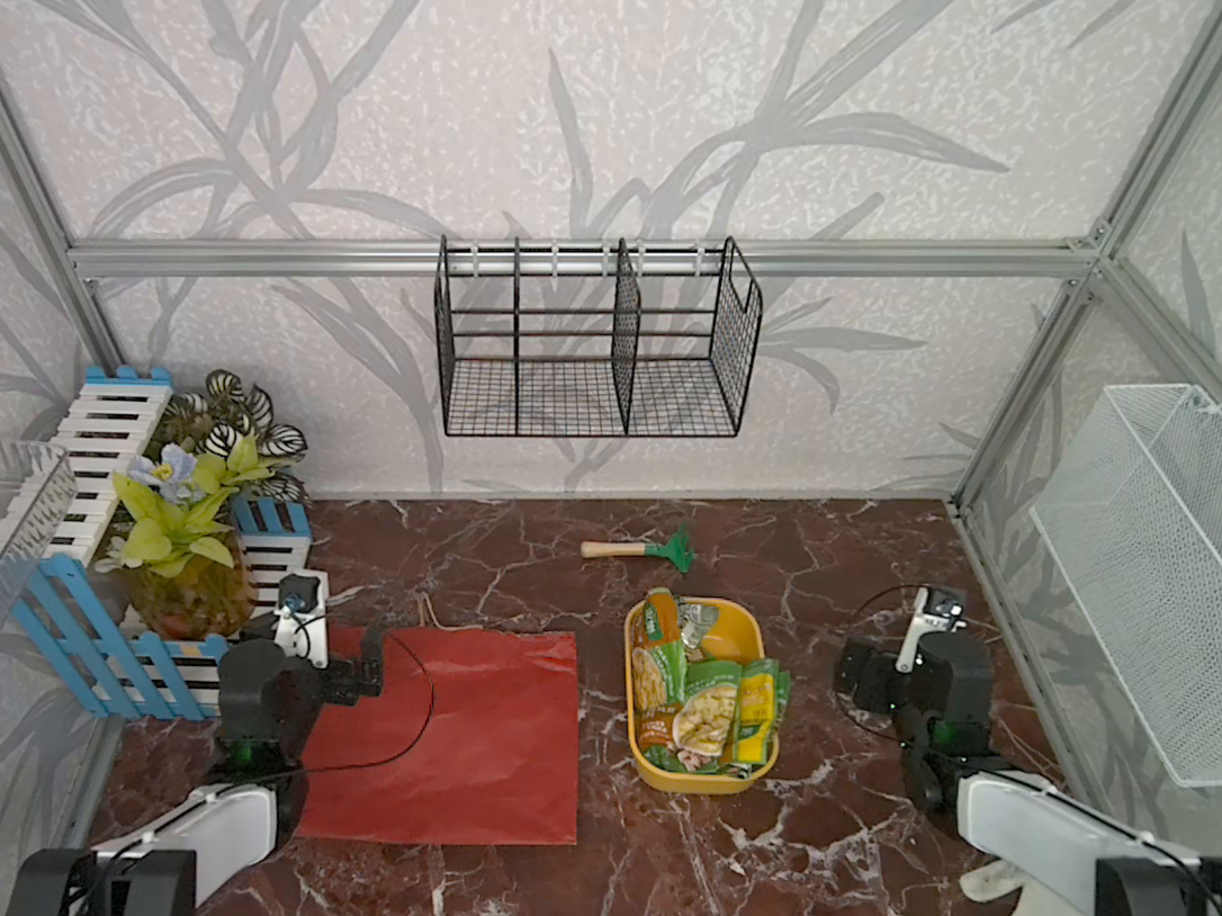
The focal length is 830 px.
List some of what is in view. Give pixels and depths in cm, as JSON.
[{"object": "black wire basket", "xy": [535, 338], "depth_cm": 106.3}, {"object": "potted artificial plant", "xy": [187, 548], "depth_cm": 85.0}]
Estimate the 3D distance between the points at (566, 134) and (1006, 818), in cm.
76.7
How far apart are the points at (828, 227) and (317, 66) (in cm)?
58.8
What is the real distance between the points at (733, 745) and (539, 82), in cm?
71.6
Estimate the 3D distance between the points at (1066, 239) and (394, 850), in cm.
103.2
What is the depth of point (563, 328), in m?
1.069
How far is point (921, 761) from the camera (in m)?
0.708
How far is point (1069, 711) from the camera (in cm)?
105.4
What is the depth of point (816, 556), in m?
1.168
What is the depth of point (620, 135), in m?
0.881
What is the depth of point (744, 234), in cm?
97.0
